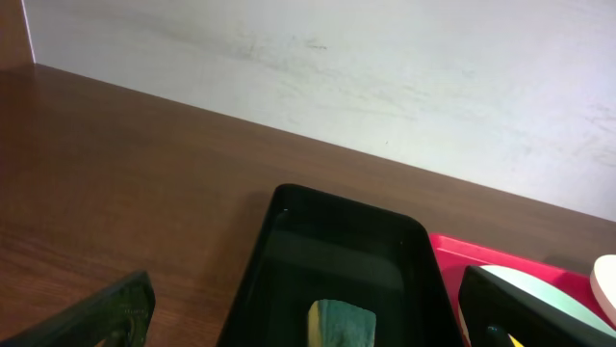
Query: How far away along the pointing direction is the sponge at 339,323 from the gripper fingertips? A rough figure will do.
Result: 4 in forward.
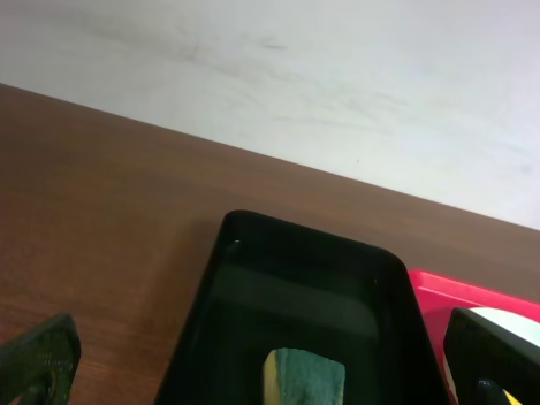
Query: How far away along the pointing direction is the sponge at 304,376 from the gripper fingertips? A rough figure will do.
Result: 4 in forward.
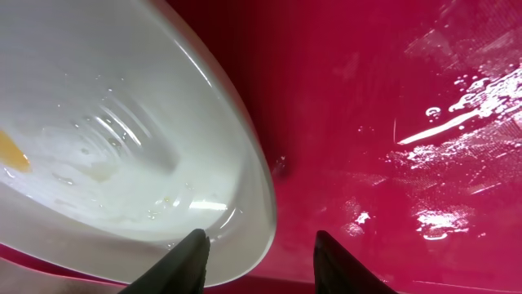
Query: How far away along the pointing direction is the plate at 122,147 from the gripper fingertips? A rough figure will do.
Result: 1 in forward.
